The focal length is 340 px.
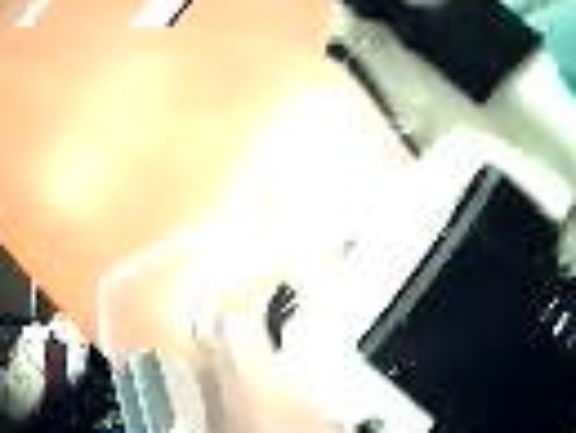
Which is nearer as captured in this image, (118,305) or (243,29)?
(118,305)

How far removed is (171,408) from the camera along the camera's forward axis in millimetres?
307

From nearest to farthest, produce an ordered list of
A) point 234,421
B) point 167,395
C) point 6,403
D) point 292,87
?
point 167,395 → point 234,421 → point 292,87 → point 6,403

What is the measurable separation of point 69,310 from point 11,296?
70.06 inches

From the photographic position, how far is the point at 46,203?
62.9 centimetres

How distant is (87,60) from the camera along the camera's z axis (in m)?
0.77

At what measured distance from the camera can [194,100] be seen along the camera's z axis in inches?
24.08

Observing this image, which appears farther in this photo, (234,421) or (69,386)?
(69,386)

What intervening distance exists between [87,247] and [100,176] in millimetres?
149

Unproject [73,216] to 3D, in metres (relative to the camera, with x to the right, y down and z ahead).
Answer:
(-0.422, -0.018, 0.593)

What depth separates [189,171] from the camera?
558mm

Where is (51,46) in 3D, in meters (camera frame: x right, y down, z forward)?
(-0.686, -0.586, 0.866)

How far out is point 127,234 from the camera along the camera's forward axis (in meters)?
0.55

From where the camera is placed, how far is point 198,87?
62.2 centimetres

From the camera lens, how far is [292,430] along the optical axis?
1.245ft

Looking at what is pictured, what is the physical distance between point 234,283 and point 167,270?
0.402 feet

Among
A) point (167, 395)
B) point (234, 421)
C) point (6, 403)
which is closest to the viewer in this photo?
point (167, 395)

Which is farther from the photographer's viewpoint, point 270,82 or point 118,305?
point 270,82

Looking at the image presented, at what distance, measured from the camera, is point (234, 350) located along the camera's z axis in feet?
1.42

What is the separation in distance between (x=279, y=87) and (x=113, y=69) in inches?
16.72

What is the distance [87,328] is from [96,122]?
45.0cm

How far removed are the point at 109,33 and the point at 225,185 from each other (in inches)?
24.46

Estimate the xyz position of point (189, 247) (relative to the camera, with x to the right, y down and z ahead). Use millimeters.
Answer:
(-95, 29, 322)
